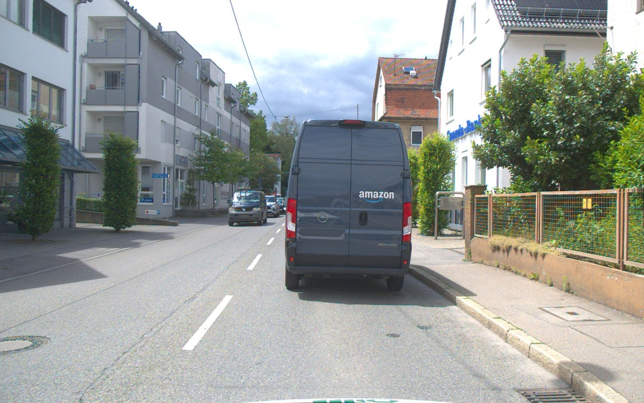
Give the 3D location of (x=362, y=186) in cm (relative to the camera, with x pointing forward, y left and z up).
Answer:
(825, -53, 16)

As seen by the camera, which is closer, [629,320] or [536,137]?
[629,320]

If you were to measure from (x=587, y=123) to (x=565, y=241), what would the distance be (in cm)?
207

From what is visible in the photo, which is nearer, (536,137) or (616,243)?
(616,243)

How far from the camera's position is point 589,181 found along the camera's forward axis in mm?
10167

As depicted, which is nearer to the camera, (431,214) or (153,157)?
(431,214)

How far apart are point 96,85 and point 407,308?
33.5 meters

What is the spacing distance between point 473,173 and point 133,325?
61.0 ft

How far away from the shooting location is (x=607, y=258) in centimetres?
747

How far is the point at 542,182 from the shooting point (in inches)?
445

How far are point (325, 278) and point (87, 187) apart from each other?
30.8 meters

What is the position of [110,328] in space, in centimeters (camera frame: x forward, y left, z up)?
(633, 253, -145)

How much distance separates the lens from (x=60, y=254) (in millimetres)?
14415

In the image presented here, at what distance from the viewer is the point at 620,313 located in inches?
267

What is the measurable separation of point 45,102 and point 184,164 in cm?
1629

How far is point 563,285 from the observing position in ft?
27.9

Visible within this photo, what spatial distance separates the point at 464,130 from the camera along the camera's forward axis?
78.4ft

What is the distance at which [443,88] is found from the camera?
28250mm

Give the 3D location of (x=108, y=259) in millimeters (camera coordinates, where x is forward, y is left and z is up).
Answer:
(13772, 5570, -1485)

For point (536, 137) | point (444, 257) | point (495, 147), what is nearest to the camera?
point (536, 137)

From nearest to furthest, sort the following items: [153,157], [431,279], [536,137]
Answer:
[431,279] → [536,137] → [153,157]

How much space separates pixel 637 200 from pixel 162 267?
919 cm

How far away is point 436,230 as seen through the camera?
19594mm
